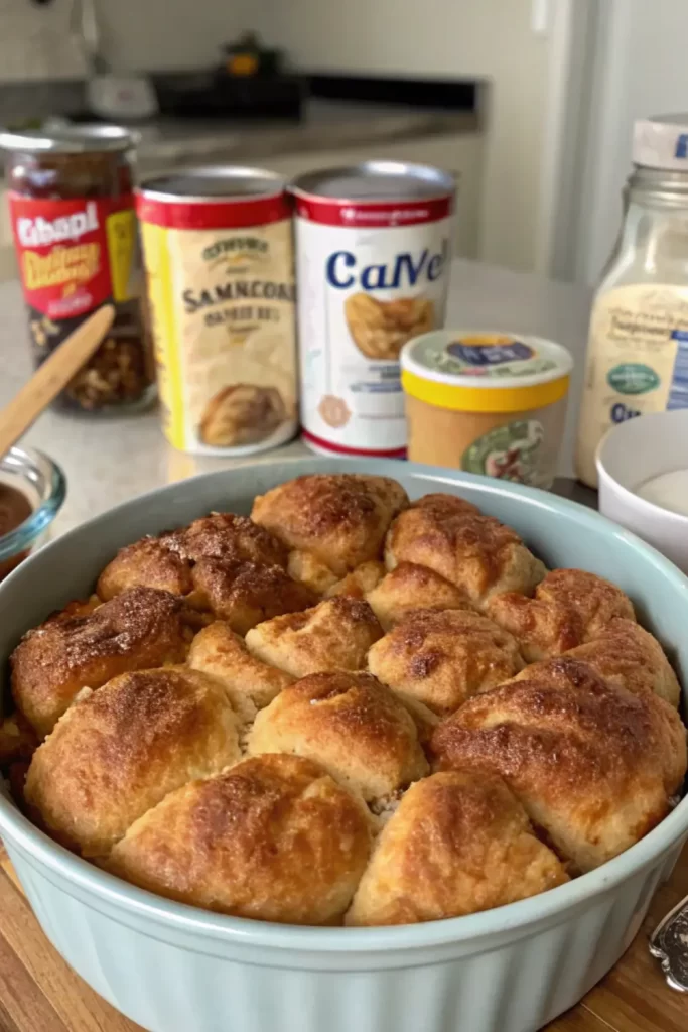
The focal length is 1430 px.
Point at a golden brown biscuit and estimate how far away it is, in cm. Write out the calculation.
Pixel: (253, 845)
Endpoints: (113, 851), (369, 841)
Apparent span = sqrt((369 - 113)**2 + (851 - 841)**2) = 256 px
Real span ~ 7.8 cm
Distance from the camera = focal length * real span / apparent span = 1430 * 7.8 / 256 = 43.6 cm
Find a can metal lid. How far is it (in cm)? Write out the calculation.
Pixel: (376, 181)
Endpoints: (291, 183), (454, 181)
Apparent span = sqrt((454 - 291)**2 + (183 - 181)**2) = 163 px
Real span ~ 7.7 cm
Distance from the camera = focal length * real span / apparent span = 1430 * 7.7 / 163 = 67.6 cm
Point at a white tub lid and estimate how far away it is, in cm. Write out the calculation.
Pixel: (485, 358)
Endpoints: (402, 354), (571, 362)
Apparent span = sqrt((571 - 402)**2 + (362 - 354)**2) = 169 px
Real span ~ 7.4 cm
Distance from the camera = focal length * real span / apparent span = 1430 * 7.4 / 169 = 62.6 cm
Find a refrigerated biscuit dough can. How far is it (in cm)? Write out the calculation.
Pixel: (368, 295)
Endpoints: (345, 455), (386, 161)
Apparent span = sqrt((386 - 345)**2 + (455 - 161)**2) = 297 px
Real span ~ 13.8 cm
Distance from the camera = focal length * real span / apparent span = 1430 * 13.8 / 297 = 66.4 cm
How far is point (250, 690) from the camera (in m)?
0.479
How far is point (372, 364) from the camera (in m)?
0.672
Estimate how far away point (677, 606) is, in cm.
50.4
